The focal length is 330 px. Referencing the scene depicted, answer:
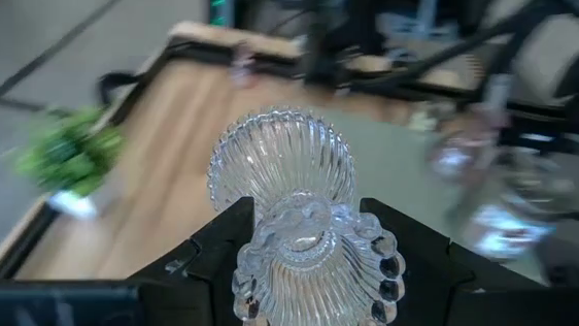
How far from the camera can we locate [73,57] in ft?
7.18

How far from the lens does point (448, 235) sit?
369 millimetres

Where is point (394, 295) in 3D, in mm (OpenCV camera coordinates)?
(25, 32, 82)

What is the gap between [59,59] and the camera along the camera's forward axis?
214.8 centimetres

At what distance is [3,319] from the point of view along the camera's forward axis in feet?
0.12

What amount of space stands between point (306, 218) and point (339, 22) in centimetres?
63.3

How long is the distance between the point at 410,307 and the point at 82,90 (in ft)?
7.67

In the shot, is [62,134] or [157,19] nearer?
[62,134]

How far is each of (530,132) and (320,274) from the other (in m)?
0.92

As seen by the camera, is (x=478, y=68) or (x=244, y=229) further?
(x=478, y=68)

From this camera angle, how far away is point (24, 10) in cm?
252.2

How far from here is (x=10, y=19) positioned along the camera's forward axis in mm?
2416

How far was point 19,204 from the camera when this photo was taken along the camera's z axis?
1.39 metres

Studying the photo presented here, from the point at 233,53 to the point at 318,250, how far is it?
2.671 ft

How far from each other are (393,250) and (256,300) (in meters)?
0.04

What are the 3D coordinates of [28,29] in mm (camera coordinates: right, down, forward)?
(-1912, -977, 2349)

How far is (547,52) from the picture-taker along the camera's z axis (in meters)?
2.74

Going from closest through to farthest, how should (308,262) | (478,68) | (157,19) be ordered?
(308,262)
(478,68)
(157,19)

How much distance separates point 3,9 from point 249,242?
3487mm

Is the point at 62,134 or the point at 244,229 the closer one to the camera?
the point at 244,229

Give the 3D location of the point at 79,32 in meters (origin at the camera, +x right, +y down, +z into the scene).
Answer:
(-1.562, -0.971, 2.407)

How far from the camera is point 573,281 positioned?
48.0cm

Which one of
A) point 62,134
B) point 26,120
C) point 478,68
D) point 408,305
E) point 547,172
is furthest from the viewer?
point 26,120
